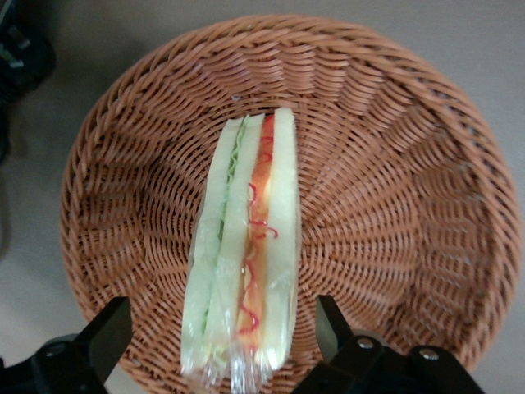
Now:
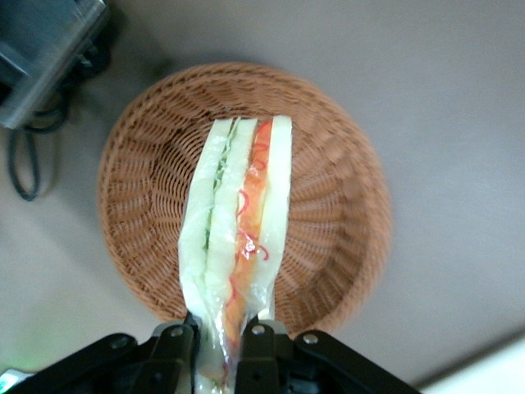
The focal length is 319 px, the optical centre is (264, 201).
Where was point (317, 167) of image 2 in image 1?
[377, 161]
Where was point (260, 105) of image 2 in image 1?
[283, 85]
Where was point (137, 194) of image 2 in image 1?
[122, 242]
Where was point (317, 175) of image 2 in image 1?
[378, 172]
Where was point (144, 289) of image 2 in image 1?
[154, 377]
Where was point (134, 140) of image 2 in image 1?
[106, 166]
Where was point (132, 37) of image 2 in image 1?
[81, 22]
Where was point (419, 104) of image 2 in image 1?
[512, 46]
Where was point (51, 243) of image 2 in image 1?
[14, 326]
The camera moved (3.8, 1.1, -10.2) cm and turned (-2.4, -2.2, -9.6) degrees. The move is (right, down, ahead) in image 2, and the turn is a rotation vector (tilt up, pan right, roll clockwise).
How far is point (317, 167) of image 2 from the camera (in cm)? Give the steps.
Same point in image 1: (377, 161)
Lens distortion: small
Without the rotation = (377, 161) rotated by (2.4, 2.2, 9.6) degrees = (398, 168)
Parallax in x = 398 - 317 = 81 px
Pixels from centre = 398 - 264 = 134 px
Depth = (focal length · move right - pixels from centre · move ahead) / parallax = (319 · 3.8 - 134 · (-10.2)) / 81 = (1212.2 - (-1366.8)) / 81 = 2579 / 81 = 31.8 cm
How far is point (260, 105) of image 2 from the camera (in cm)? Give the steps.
Same point in image 1: (283, 85)
Lens distortion: small
Without the rotation = (283, 85) rotated by (2.4, 2.2, 9.6) degrees = (316, 75)
Parallax in x = 316 - 260 = 56 px
Pixels from centre = 316 - 264 = 52 px
Depth = (focal length · move right - pixels from centre · move ahead) / parallax = (319 · 3.8 - 52 · (-10.2)) / 56 = (1212.2 - (-530.4)) / 56 = 1742.6 / 56 = 31.1 cm
